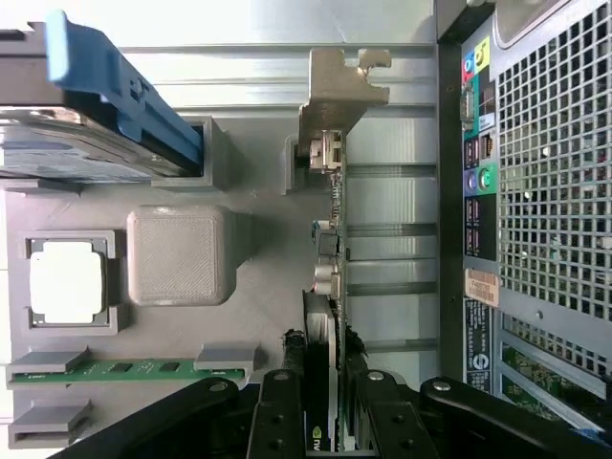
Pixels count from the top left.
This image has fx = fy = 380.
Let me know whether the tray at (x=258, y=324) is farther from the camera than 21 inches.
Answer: no
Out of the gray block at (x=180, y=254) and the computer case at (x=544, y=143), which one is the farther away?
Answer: computer case
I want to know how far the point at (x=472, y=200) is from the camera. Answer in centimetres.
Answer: 22.5
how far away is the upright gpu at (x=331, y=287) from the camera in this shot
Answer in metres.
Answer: 0.151
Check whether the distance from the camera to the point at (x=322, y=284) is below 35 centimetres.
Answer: yes
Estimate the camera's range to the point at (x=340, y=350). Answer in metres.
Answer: 0.132
